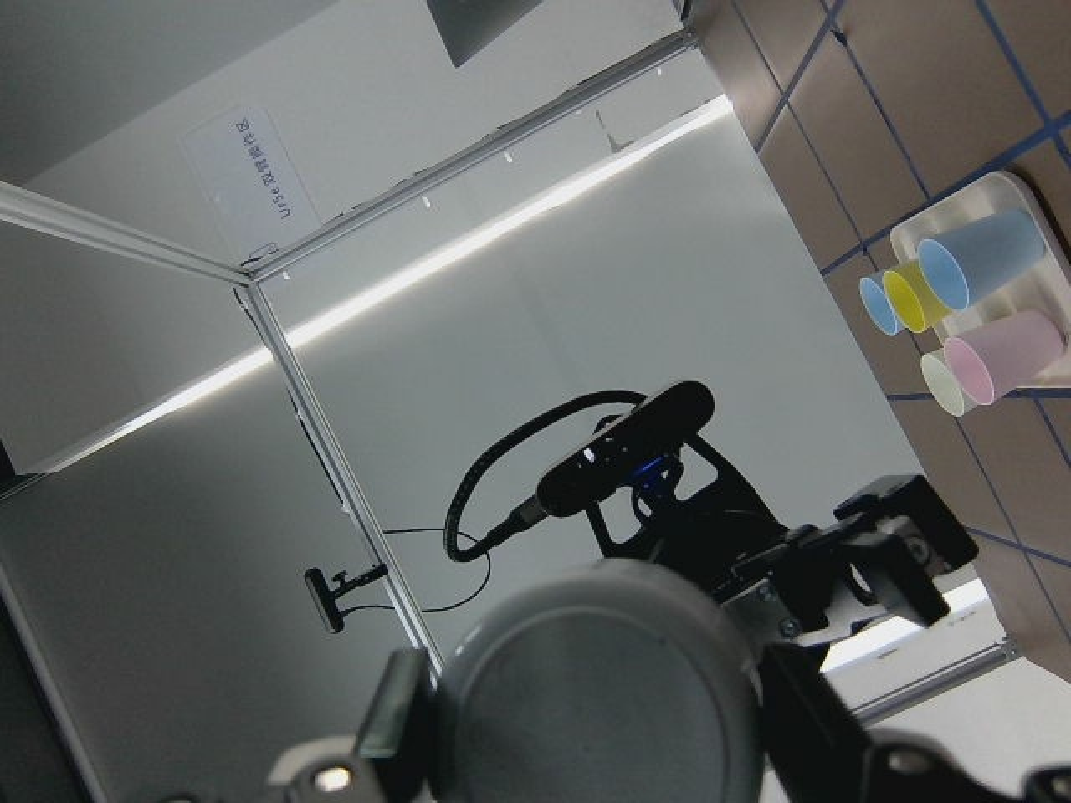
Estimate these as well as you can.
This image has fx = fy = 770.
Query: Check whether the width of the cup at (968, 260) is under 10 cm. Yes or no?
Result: Yes.
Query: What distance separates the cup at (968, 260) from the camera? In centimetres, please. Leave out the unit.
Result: 70.6
